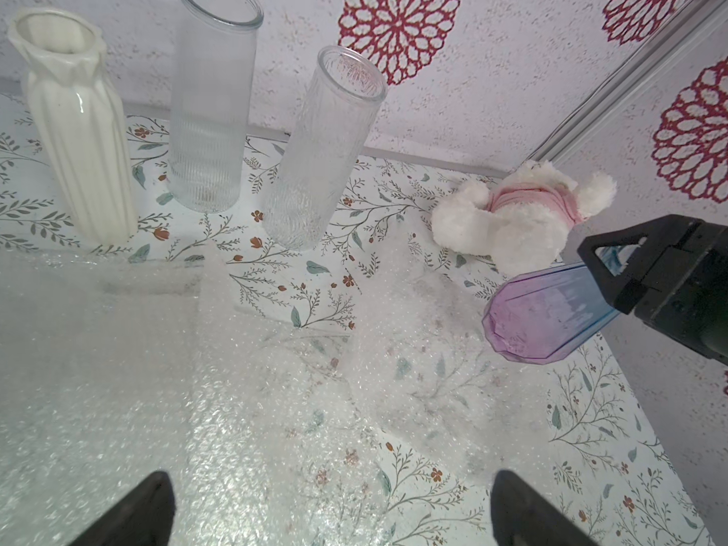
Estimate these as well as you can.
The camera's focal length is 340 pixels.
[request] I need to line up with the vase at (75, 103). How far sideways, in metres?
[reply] left by 0.170 metres
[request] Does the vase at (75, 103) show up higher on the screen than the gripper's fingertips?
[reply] yes
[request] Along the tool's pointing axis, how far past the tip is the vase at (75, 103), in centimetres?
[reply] 18.6 centimetres
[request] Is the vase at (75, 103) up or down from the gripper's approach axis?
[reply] up
